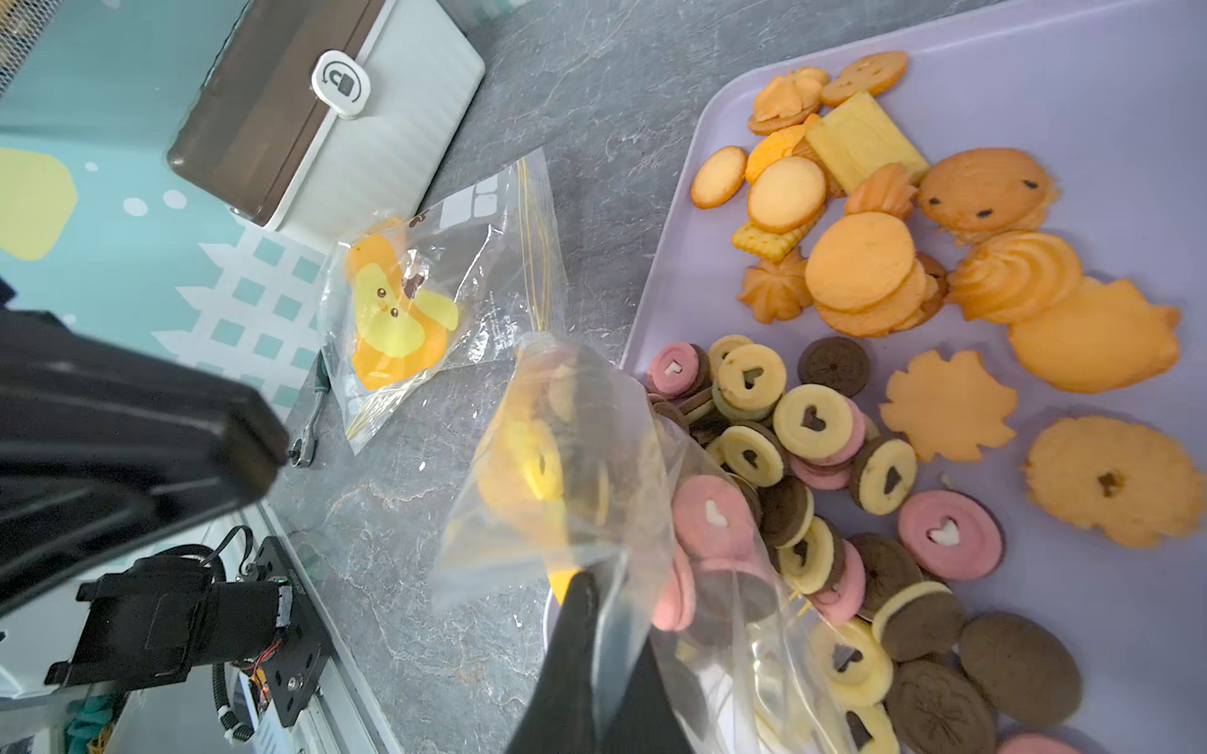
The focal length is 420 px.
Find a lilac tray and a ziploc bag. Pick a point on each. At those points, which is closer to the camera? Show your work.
Lilac tray: at (1075, 82), depth ≈ 19.5 cm
Ziploc bag: at (442, 284), depth ≈ 36.6 cm
Comparison: 19.5 < 36.6
Closer: lilac tray
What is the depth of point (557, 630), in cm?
7.6
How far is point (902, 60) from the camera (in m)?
0.23
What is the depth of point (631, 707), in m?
0.06
